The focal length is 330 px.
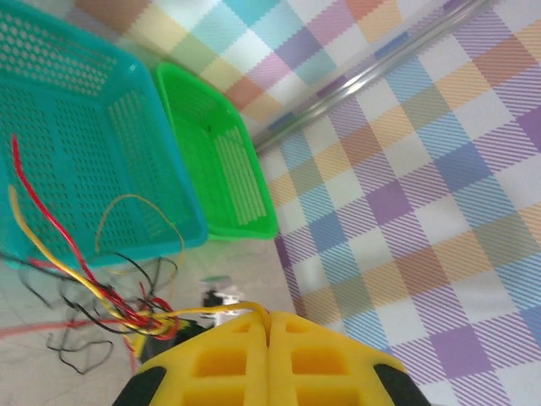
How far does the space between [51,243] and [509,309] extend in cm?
79.5

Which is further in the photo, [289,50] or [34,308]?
[289,50]

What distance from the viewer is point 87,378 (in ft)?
1.24

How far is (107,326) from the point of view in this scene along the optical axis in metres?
0.42

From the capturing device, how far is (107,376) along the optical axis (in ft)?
1.30

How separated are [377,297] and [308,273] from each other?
19.0 cm

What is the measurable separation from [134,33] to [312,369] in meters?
0.69

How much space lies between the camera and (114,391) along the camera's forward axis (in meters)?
0.40

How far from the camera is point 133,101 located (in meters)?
0.56

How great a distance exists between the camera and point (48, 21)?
44.2cm

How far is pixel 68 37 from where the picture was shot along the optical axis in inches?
18.48

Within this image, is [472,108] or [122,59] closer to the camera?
[122,59]

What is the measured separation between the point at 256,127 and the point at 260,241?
1.154 feet

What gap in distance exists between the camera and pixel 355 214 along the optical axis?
0.85 metres

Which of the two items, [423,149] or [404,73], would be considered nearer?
[423,149]

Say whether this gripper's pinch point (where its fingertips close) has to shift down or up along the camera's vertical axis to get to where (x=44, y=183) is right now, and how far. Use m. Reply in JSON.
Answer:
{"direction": "up", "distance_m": 0.063}

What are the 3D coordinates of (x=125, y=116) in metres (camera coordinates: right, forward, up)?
(-0.239, 0.563, 0.150)

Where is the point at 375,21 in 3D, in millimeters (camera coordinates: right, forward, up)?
(251, 749, 416)

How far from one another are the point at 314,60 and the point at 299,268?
53.7cm

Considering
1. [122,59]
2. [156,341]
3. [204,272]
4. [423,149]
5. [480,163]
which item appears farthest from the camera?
[423,149]

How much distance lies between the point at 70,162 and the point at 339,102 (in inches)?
27.32

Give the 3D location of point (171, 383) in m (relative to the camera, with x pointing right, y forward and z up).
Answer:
(-0.017, 0.058, -0.032)

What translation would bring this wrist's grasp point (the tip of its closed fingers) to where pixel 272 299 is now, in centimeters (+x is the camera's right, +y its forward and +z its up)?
(1.5, 65.6, -18.1)

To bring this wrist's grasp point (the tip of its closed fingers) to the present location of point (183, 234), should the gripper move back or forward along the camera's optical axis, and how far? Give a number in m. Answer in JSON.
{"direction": "forward", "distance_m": 0.401}

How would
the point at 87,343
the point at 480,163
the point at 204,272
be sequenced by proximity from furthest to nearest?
the point at 480,163 > the point at 204,272 > the point at 87,343

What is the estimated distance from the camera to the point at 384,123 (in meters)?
0.85

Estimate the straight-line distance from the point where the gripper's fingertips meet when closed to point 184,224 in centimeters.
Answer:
43.2
